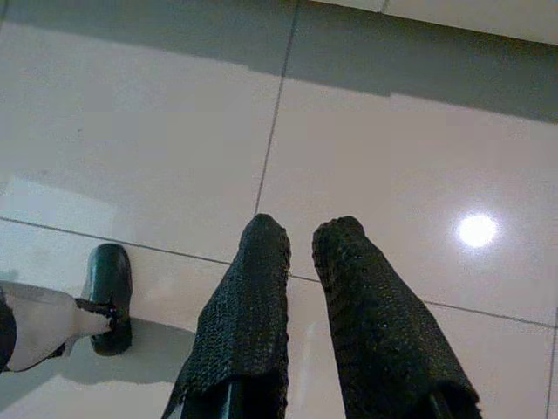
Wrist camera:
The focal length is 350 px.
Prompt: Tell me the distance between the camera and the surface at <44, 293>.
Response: Close to 41.4 centimeters.

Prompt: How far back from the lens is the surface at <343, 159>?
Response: It's about 67.7 centimeters away.

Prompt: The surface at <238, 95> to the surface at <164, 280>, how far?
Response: 38.4 centimeters

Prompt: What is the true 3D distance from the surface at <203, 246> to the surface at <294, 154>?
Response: roughly 24.6 centimeters

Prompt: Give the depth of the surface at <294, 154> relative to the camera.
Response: That's 67.9 centimeters.

